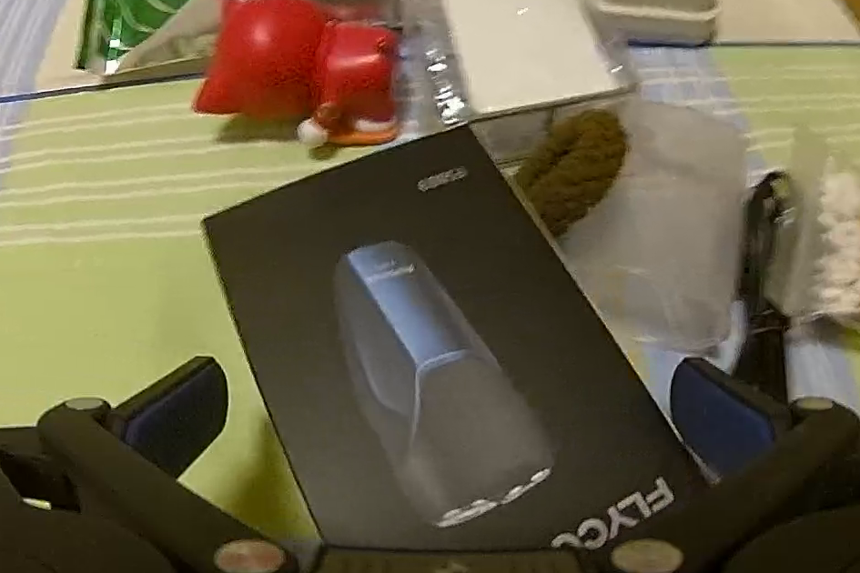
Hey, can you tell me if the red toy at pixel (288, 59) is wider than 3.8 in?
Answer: no
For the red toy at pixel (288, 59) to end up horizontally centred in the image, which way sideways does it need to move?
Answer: right
